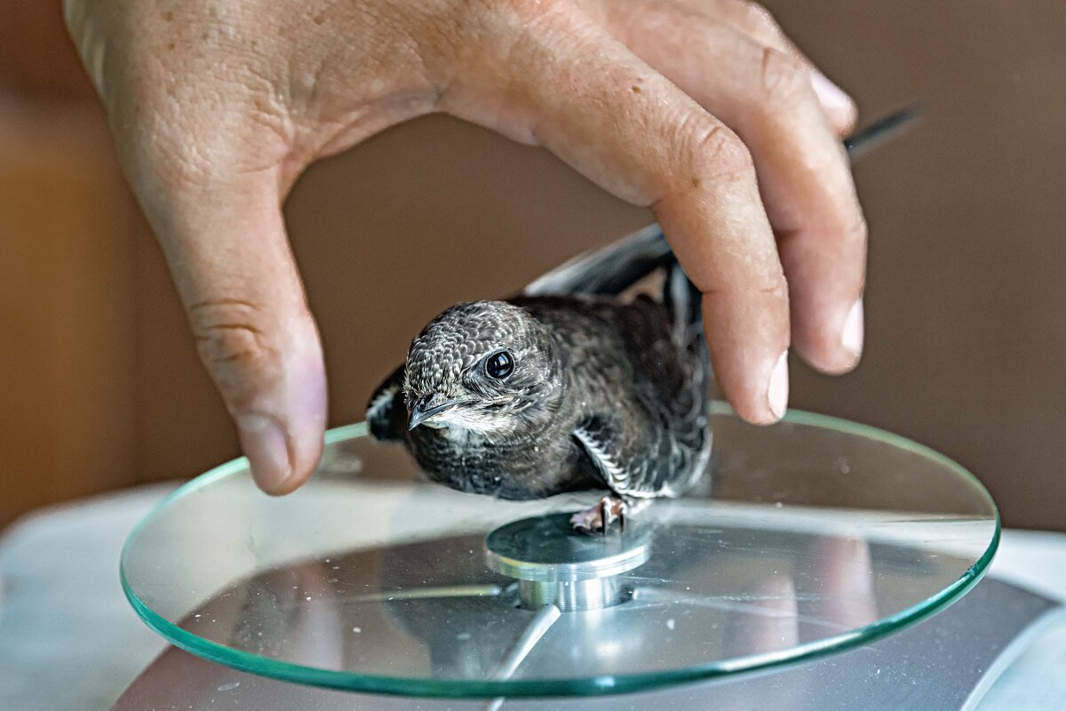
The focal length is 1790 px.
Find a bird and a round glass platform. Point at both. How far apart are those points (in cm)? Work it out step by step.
Bird: at (567, 384), depth ≈ 32.5 cm
Round glass platform: at (556, 584), depth ≈ 29.8 cm
Difference across the image ≈ 3.3 cm
Depth difference = 32.5 - 29.8 = 2.7 cm
Total distance = sqrt(difference across the image^2 + depth difference^2) = sqrt(3.3^2 + 2.7^2) = 4.3 cm
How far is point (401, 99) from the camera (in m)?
0.34
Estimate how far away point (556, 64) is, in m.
0.32
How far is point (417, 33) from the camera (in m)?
0.33
